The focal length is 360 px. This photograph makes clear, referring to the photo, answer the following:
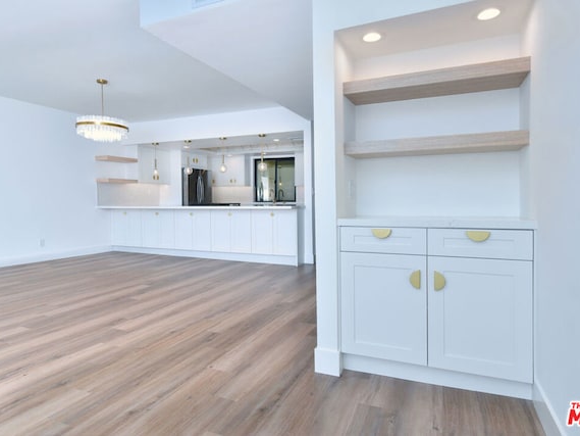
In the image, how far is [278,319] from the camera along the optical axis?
2.97 m

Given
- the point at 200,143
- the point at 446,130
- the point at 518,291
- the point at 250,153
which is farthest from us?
the point at 250,153

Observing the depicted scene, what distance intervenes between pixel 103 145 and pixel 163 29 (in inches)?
209

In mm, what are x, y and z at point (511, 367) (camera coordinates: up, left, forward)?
(-731, -1087, 1752)

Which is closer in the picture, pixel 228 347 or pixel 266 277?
pixel 228 347

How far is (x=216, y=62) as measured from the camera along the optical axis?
3150 mm

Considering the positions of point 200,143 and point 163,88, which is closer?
point 163,88

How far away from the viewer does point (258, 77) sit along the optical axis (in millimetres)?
3668

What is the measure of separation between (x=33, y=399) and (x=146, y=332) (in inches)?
37.1

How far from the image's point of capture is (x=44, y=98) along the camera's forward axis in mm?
5483

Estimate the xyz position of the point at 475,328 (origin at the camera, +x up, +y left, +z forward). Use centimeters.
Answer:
(-56, -95, 182)

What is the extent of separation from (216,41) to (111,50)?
5.27 feet

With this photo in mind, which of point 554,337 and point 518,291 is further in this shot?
point 518,291

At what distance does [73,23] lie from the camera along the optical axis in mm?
3097

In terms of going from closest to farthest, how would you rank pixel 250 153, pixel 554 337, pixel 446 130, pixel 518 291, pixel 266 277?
pixel 554 337 → pixel 518 291 → pixel 446 130 → pixel 266 277 → pixel 250 153

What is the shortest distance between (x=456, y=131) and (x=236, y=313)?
87.9 inches

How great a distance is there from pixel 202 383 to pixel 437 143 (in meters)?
1.85

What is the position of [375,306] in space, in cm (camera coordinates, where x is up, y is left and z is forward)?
(-50, -48, 201)

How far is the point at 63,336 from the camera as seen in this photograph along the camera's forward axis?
2.64m

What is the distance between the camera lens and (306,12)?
2.42 m

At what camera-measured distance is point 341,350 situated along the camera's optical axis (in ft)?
6.79

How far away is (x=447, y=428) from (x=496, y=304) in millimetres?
635

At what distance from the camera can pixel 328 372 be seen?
2.05m
